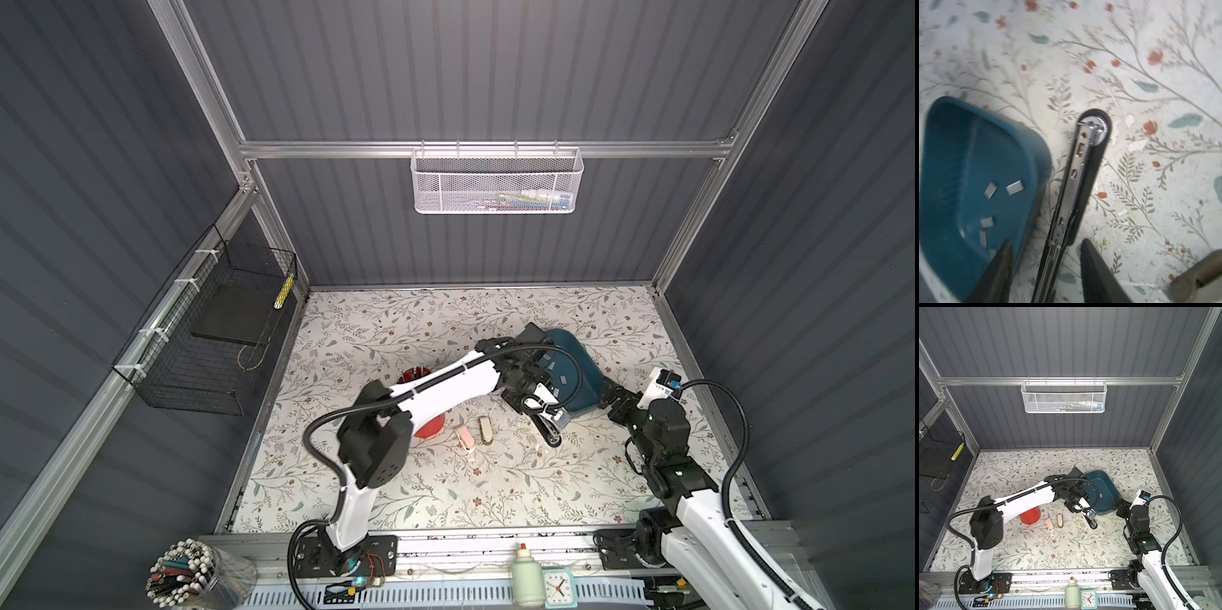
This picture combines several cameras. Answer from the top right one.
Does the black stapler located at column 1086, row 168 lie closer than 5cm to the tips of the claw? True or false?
false
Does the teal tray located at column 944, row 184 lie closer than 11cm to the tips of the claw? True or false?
false
